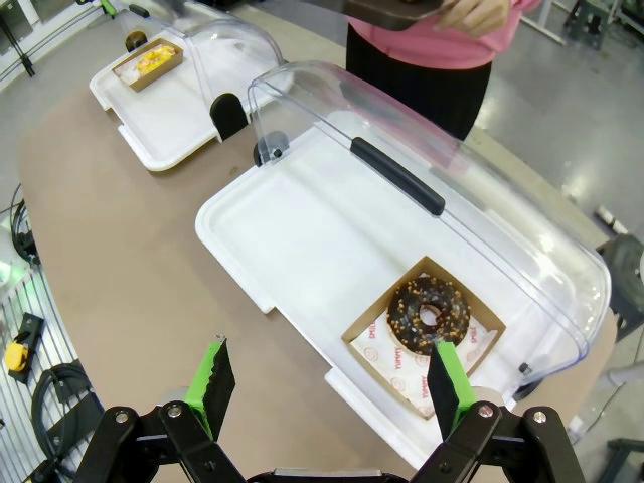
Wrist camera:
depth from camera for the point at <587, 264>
10.2 inches
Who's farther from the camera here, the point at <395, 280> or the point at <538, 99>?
the point at <538, 99>
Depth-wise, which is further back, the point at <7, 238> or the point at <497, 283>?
the point at <7, 238>
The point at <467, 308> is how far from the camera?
15.3 inches
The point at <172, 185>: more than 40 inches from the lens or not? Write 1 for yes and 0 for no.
0
